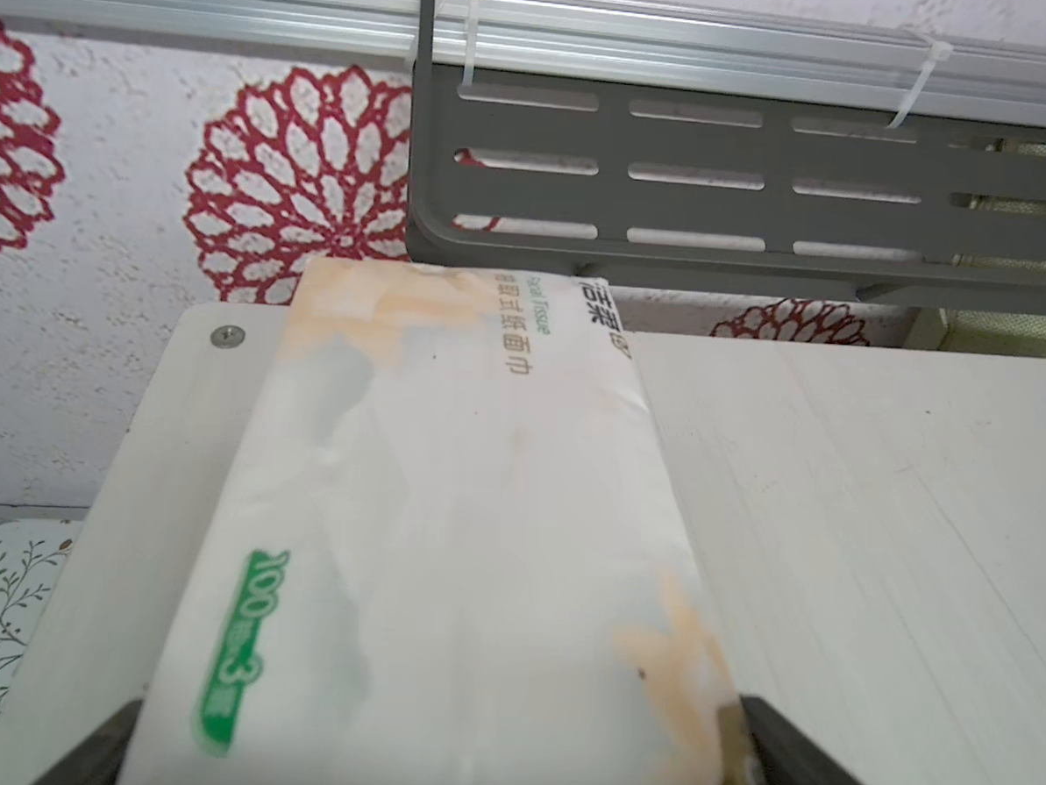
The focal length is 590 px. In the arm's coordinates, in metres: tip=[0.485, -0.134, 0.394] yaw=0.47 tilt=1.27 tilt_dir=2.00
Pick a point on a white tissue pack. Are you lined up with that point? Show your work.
White tissue pack: pixel (442, 513)
Going straight down, the gripper lands at: (459, 728)
Gap right in the image ≈ -0.005 m
Gap up in the image ≈ 0.023 m
Image right, in the arm's axes = (cos(yaw), sin(yaw)) = (cos(0.47), sin(0.47)) = (0.892, 0.453)
Image up, in the arm's axes = (-sin(yaw), cos(yaw)) = (-0.453, 0.892)
Move = gap right × image right + gap up × image up = -0.005 × (0.892, 0.453) + 0.023 × (-0.453, 0.892) = (-0.015, 0.018) m
Goal = tip + move = (0.485, -0.134) + (-0.015, 0.018) = (0.470, -0.116) m
Distance to move = √((-0.015)² + 0.018²) = 0.023 m
Lined up (within 0.02 m)? 0.023 ≥ 0.02, so no
